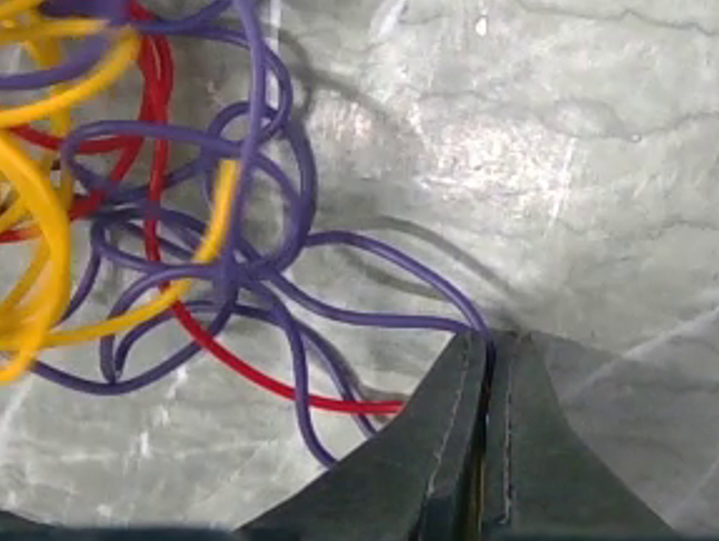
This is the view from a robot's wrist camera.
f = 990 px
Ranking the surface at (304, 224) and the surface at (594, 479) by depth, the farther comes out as the surface at (304, 224).
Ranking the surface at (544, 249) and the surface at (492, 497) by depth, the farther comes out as the surface at (544, 249).
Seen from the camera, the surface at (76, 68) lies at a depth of 0.141 meters.
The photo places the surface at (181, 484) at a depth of 0.183 meters.
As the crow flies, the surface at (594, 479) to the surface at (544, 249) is 0.059 meters.
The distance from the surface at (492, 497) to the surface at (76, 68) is 0.087 meters.
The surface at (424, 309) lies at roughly 0.154 meters from the camera.
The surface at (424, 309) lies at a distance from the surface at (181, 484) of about 0.060 meters.
